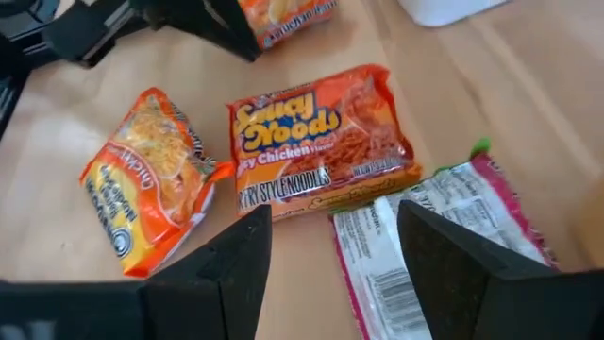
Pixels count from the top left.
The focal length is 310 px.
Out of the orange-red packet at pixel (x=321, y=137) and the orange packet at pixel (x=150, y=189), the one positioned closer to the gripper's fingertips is the orange-red packet.
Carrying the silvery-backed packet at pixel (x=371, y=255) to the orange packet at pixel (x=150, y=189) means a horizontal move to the left in the frame.
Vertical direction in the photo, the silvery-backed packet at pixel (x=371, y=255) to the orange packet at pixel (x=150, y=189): up.
